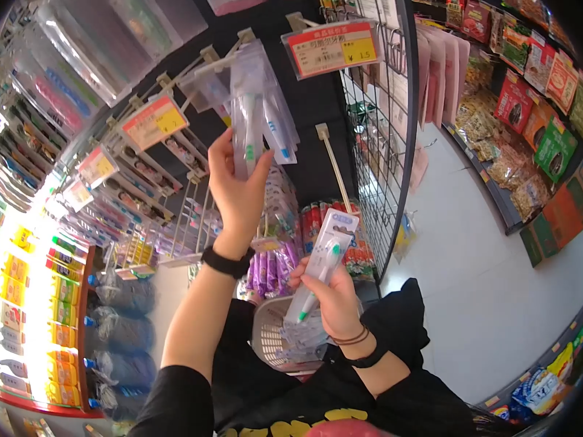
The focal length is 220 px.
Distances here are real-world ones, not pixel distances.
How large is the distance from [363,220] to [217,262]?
0.630 metres

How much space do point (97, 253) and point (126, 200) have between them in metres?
1.421

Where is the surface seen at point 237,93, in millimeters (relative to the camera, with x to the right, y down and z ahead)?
(-61, -146, 225)

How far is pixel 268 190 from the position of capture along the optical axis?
0.512 meters

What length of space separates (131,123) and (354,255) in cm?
65.6

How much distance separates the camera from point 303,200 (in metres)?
0.891

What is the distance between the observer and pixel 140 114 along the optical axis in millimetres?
162

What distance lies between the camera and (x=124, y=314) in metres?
0.952

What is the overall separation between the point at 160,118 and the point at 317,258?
247 millimetres

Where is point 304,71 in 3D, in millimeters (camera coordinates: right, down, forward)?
(13, -121, 157)

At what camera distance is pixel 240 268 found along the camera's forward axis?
0.980 feet

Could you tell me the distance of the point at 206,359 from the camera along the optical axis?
252mm

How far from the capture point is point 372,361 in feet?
0.910

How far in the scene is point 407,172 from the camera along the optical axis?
290 millimetres

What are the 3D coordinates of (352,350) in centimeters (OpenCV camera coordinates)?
(9.3, 19.3, 28.0)

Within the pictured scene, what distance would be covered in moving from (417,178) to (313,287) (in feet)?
0.937

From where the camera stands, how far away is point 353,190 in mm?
825
